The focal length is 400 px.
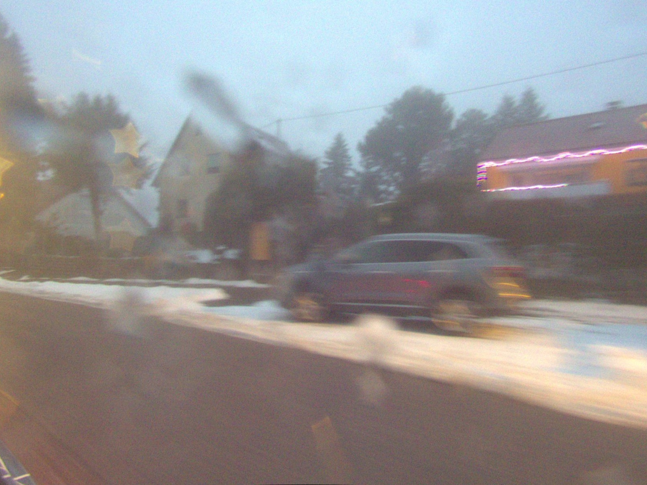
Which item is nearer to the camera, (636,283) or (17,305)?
(636,283)

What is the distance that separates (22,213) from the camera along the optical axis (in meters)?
25.9

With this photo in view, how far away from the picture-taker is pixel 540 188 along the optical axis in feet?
70.5

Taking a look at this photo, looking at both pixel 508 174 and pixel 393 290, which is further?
pixel 508 174

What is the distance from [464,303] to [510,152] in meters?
20.5

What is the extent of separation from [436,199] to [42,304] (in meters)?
11.8

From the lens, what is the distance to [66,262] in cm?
1817

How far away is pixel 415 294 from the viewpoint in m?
6.68

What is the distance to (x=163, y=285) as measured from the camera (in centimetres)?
1395

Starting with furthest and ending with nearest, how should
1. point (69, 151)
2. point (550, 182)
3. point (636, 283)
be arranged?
point (550, 182), point (69, 151), point (636, 283)

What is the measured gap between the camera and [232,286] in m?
13.4

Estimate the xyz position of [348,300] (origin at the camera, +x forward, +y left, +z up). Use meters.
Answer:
(7.03, -0.43, -0.97)

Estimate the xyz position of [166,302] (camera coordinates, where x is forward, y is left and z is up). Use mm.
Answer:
(9165, 3610, -1337)

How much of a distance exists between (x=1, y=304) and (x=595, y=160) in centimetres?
2589

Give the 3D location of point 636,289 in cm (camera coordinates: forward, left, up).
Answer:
(856, -644, -94)

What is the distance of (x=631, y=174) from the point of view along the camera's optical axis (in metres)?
20.7

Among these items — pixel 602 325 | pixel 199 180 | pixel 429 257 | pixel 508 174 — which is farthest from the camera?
pixel 199 180

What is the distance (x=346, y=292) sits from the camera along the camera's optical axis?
7.12m

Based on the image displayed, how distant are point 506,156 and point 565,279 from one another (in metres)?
16.3

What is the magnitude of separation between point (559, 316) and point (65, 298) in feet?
40.9

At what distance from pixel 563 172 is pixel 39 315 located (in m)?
24.4

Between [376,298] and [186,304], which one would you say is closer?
[376,298]

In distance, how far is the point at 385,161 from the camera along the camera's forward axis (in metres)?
40.1
